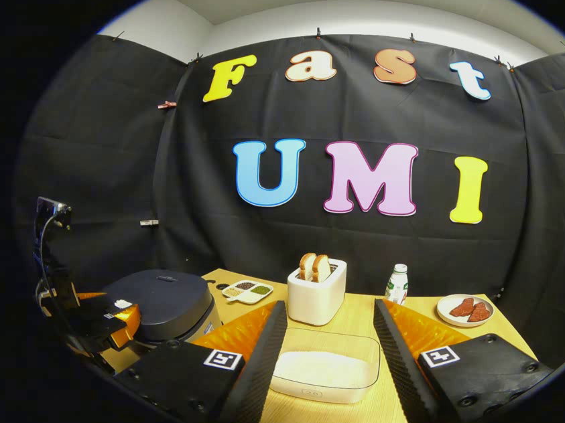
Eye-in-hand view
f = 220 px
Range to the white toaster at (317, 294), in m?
0.510 m.
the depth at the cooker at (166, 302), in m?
0.294 m.
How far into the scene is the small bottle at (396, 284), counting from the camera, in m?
0.508 m.
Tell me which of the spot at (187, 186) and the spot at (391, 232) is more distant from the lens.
The spot at (187, 186).
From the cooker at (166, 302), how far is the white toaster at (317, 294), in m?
0.367 m.
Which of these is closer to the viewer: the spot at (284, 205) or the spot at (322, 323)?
The spot at (322, 323).
